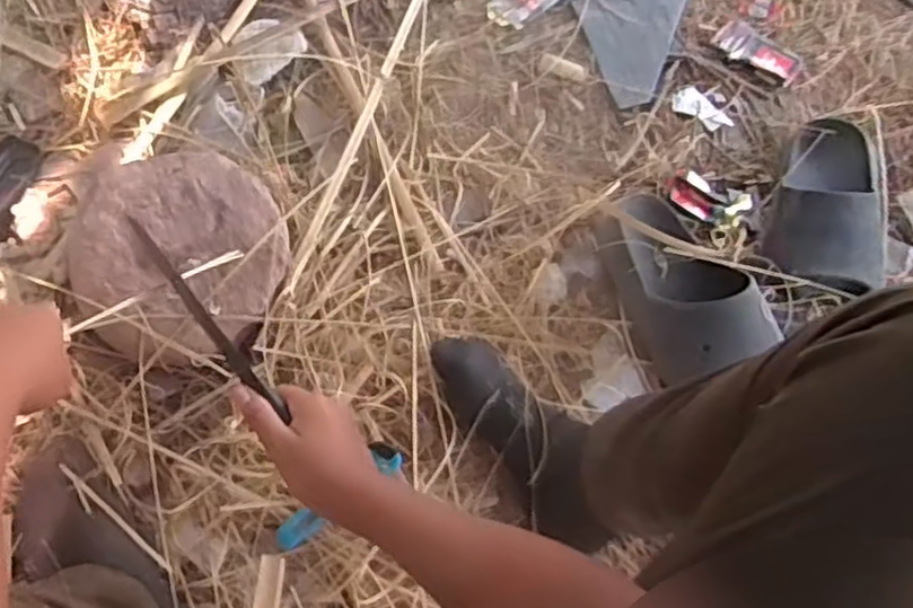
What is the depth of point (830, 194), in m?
0.841
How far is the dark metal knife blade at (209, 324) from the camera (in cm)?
65.7
